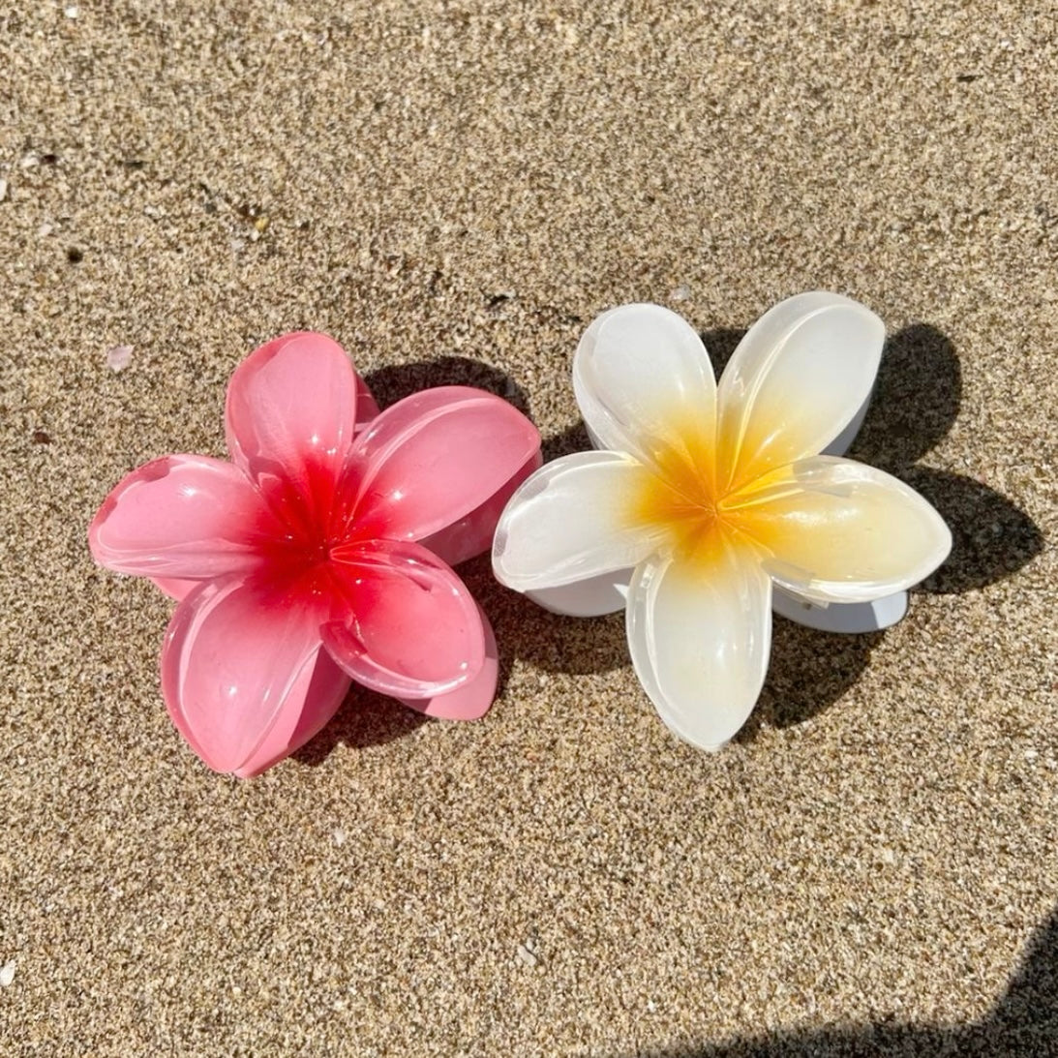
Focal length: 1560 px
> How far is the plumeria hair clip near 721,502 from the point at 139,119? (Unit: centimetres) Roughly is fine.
approx 15 cm
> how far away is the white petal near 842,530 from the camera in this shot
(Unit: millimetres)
Approximately 264 mm.
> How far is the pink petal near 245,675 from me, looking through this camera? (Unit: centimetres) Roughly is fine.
I'd say 26 cm.
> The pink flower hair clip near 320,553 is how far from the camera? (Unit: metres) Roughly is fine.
The camera is 0.27 m from the pink flower hair clip near 320,553.
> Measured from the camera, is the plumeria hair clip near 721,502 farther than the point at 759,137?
no
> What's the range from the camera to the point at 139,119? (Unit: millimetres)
Estimated at 325 mm.
